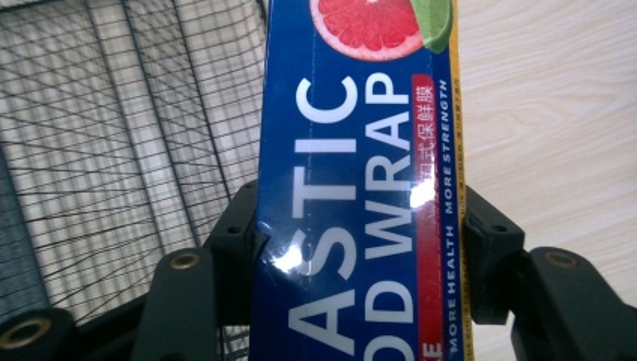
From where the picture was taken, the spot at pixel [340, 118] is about 0.081 metres away.
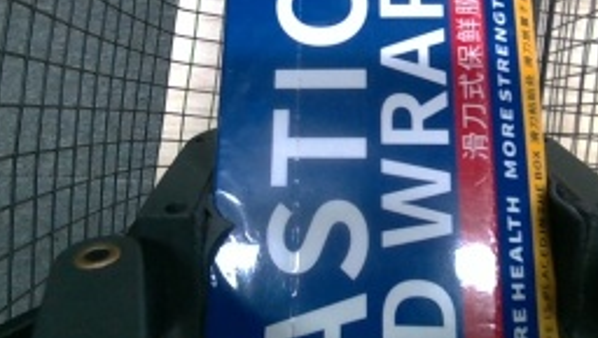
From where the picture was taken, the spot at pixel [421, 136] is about 0.076 metres away.
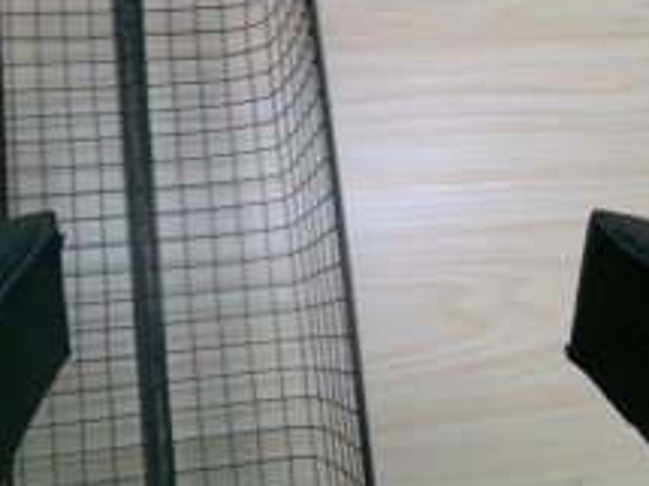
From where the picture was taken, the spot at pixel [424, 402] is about 0.357 metres away.
